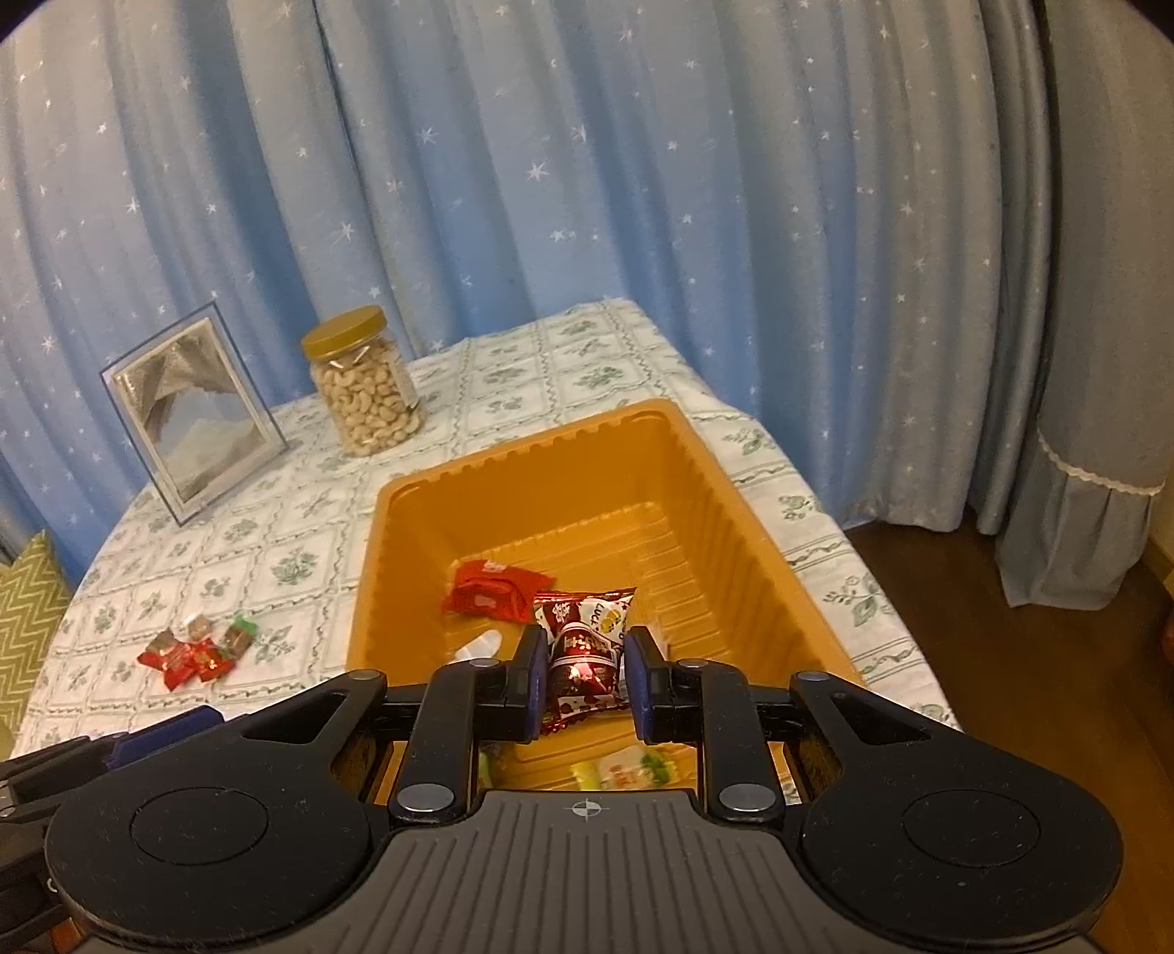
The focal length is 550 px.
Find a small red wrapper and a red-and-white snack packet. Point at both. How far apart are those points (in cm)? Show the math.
Small red wrapper: pixel (486, 588), depth ≈ 32.4 cm
Red-and-white snack packet: pixel (585, 624), depth ≈ 14.2 cm
Gap in the image plane ≈ 6.1 cm
Depth gap = 32.4 − 14.2 = 18.2 cm
Total distance = √(gap in the image plane² + depth gap²) = √(6.1² + 18.2²) = 19.2 cm
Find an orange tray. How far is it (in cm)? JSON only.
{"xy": [617, 498], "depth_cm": 38.5}
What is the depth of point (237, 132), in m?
0.582
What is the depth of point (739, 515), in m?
0.262
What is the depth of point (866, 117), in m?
0.666
